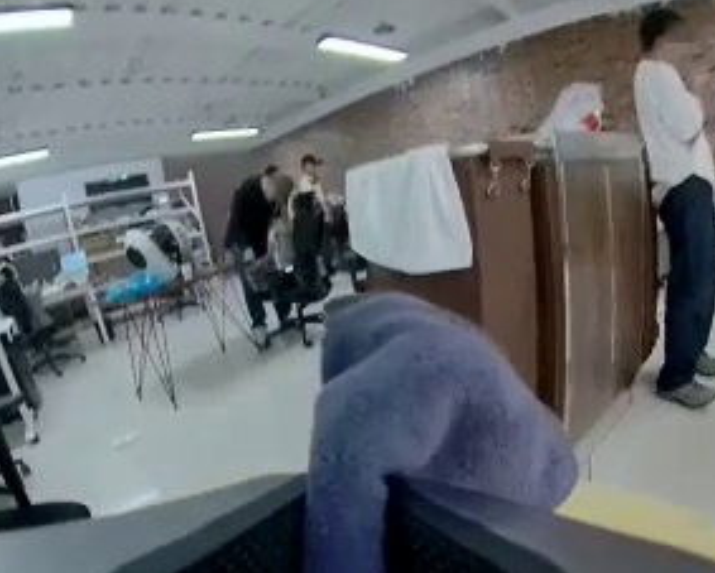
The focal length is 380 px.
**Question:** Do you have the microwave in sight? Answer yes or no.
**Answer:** No

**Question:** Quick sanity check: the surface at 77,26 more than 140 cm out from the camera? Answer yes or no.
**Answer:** Yes

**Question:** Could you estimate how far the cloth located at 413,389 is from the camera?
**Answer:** 9 cm

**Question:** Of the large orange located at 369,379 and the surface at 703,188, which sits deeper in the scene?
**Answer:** I can't answer that: there isn't a large orange in the photo.

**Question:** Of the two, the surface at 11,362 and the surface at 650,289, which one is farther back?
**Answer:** The surface at 11,362

